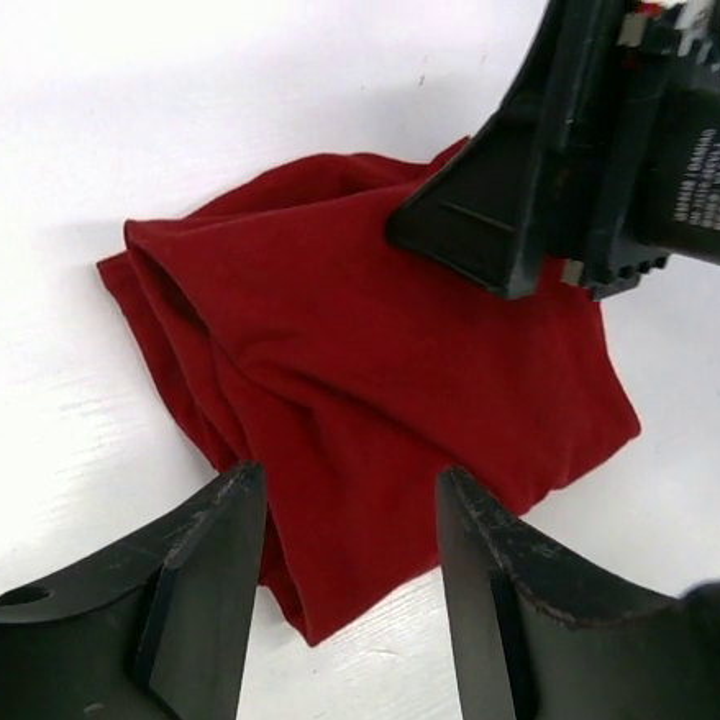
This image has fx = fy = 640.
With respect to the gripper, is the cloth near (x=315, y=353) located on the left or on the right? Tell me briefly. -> Left.
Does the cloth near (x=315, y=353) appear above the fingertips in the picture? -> Yes.
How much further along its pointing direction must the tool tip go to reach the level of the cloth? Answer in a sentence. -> I'd say 9.2 cm.
